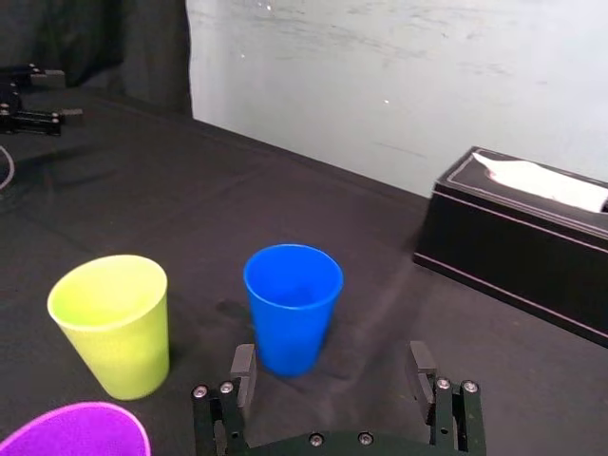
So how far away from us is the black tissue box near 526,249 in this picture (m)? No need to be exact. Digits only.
0.32
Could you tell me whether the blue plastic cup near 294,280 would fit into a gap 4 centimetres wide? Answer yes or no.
no
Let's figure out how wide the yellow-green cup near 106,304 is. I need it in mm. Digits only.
59
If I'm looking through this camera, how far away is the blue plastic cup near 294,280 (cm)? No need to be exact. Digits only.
28
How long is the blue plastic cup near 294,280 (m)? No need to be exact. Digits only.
0.09
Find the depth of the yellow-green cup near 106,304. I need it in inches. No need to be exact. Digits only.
10
